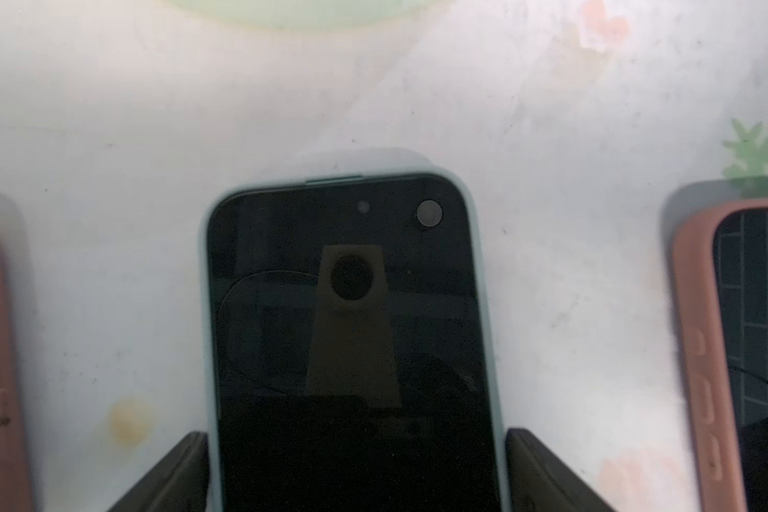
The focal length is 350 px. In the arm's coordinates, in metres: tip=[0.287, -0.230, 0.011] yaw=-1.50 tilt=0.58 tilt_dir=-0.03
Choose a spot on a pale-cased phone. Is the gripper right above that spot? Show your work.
Pale-cased phone: pixel (350, 335)
Going straight down, the gripper lands at: (356, 436)
Offset right in the image ≈ -0.002 m
Offset up in the image ≈ 0.026 m
Image right, in the arm's axes = (cos(yaw), sin(yaw)) = (cos(-1.50), sin(-1.50)) = (0.071, -0.997)
Image up, in the arm's axes = (-sin(yaw), cos(yaw)) = (0.997, 0.071)
Move = offset right · image right + offset up · image up = -0.002 · (0.071, -0.997) + 0.026 · (0.997, 0.071) = (0.026, 0.004) m
Goal = tip + move = (0.287, -0.230) + (0.026, 0.004) = (0.313, -0.226) m
Length of the move = √(0.026² + 0.004²) = 0.026 m
Lined up (within 0.02 m)? 0.026 ≥ 0.02, so no
